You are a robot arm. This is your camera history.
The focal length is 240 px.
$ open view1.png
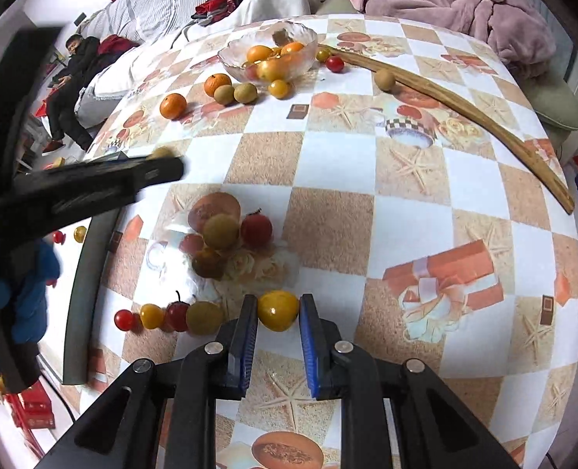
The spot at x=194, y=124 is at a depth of 26 cm.
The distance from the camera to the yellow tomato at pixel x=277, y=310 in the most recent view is 11 cm.
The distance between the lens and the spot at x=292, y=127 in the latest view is 22 cm.
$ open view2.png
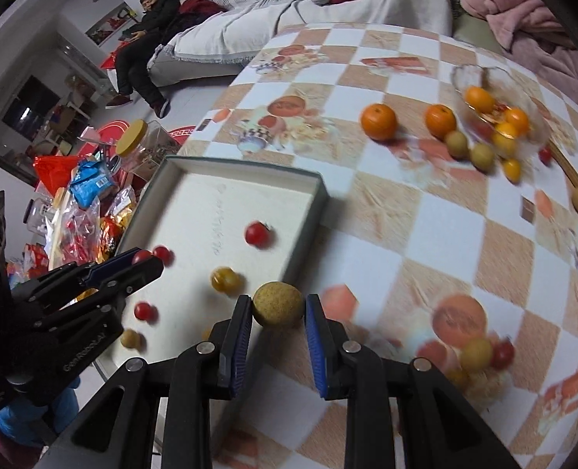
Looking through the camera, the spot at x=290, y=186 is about 22 cm away.
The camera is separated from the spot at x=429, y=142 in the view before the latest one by 18 cm.
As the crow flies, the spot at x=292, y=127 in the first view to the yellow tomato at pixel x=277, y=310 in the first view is 18 cm.
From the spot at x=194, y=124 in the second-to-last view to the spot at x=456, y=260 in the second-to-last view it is 30 cm.
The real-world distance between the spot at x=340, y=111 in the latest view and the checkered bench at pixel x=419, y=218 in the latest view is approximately 15 cm.
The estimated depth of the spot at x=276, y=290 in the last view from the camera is 11 cm.
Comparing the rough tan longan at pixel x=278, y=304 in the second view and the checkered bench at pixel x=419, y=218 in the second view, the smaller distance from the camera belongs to the rough tan longan.
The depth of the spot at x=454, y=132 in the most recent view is 17 cm.
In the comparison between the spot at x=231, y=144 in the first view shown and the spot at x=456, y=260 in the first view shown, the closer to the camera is the spot at x=456, y=260 in the first view shown.
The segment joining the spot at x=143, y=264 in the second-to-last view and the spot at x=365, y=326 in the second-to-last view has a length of 20 cm.
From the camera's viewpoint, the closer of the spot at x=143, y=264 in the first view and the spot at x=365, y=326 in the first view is the spot at x=365, y=326 in the first view.
